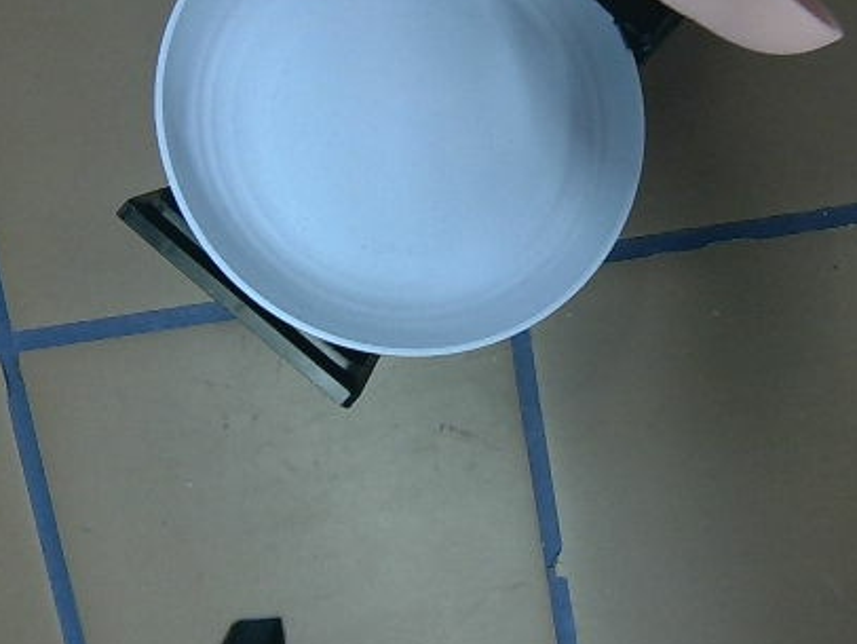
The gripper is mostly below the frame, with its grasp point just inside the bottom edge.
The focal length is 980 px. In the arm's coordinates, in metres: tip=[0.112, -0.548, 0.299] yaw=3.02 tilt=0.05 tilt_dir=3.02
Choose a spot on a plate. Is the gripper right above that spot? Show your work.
Plate: pixel (402, 112)
Going straight down, the gripper lands at: (498, 333)
Offset right in the picture ≈ -0.042 m
Offset up in the picture ≈ 0.105 m
Picture right, in the arm's axes = (cos(yaw), sin(yaw)) = (cos(3.02), sin(3.02)) = (-0.993, 0.121)
Picture up, in the arm's axes = (-sin(yaw), cos(yaw)) = (-0.121, -0.993)
Move = offset right * picture right + offset up * picture up = -0.042 * (-0.993, 0.121) + 0.105 * (-0.121, -0.993) = (0.029, -0.109) m
Goal = tip + move = (0.112, -0.548) + (0.029, -0.109) = (0.141, -0.657) m
Length of the move = sqrt(0.029^2 + (-0.109)^2) = 0.113 m
Lined up (within 0.02 m)? 0.113 >= 0.02, so no
